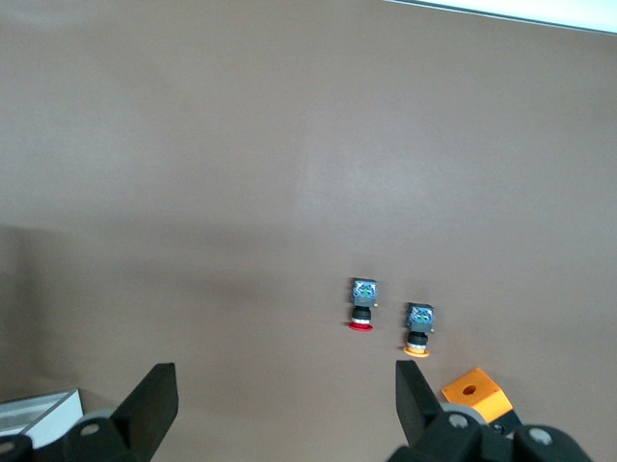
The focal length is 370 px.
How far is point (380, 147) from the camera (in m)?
0.57
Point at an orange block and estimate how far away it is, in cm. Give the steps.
Pixel: (474, 390)
Edges: (463, 376), (491, 421)
Span in pixels = √((491 − 463)² + (421 − 376)²) = 53 px
Real span ≈ 7.6 cm
Distance from the camera = focal length × real span / span in pixels = 370 × 7.6 / 53 = 53.1 cm
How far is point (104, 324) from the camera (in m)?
0.59
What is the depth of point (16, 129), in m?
0.57
